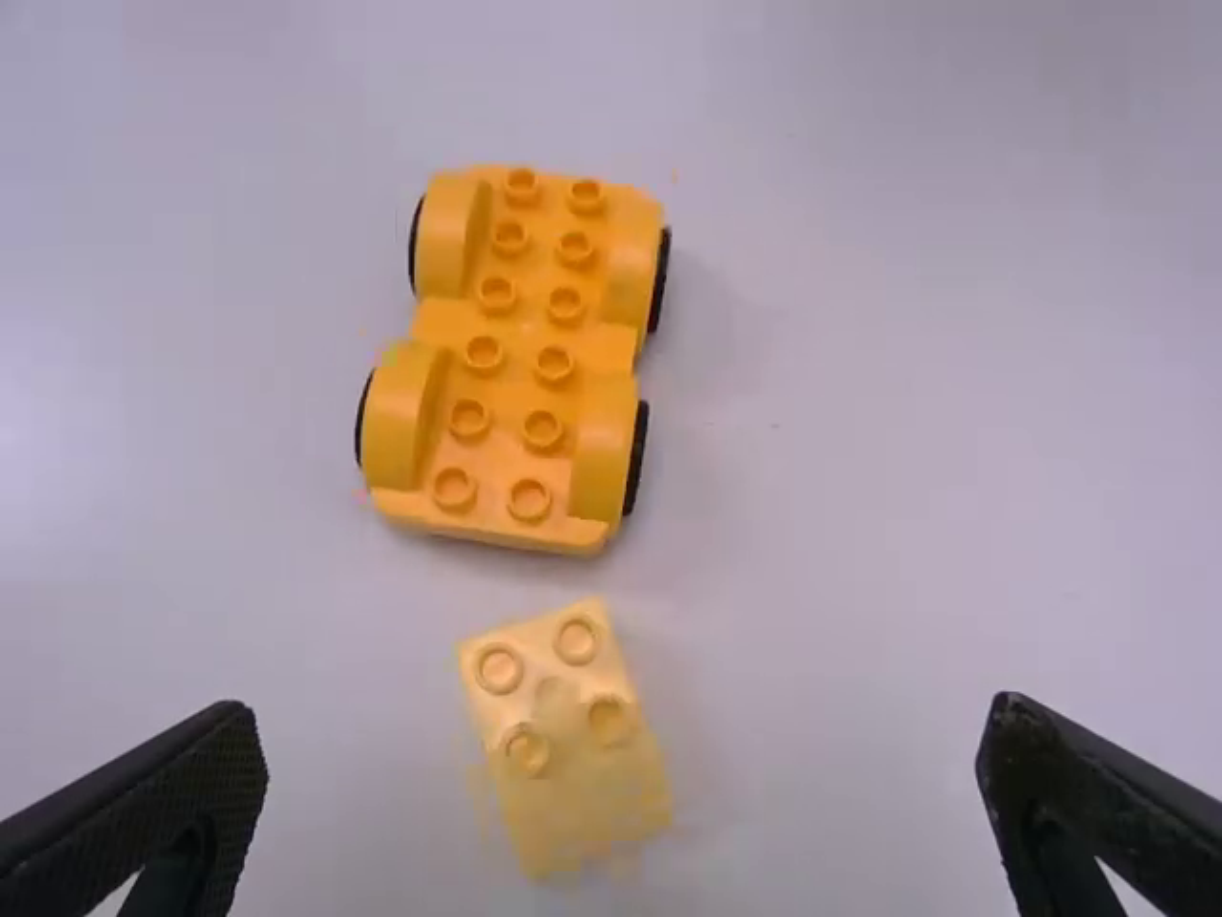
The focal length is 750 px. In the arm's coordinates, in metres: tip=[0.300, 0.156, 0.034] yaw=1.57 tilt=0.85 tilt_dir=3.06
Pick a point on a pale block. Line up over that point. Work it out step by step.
Pale block: pixel (560, 738)
Going straight down, the gripper lands at: (593, 755)
Offset right in the picture ≈ -0.007 m
Offset up in the picture ≈ 0.004 m
Picture right, in the arm's axes = (cos(yaw), sin(yaw)) = (cos(1.57), sin(1.57)) = (0.001, 1.000)
Picture up, in the arm's axes = (-sin(yaw), cos(yaw)) = (-1.000, 0.001)
Move = offset right × picture right + offset up × picture up = -0.007 × (0.001, 1.000) + 0.004 × (-1.000, 0.001) = (-0.004, -0.007) m
Goal = tip + move = (0.300, 0.156) + (-0.004, -0.007) = (0.296, 0.149) m
Distance to move = √((-0.004)² + (-0.007)²) = 0.008 m
Lined up before the move (within 0.02 m)? 0.008 < 0.02, so yes
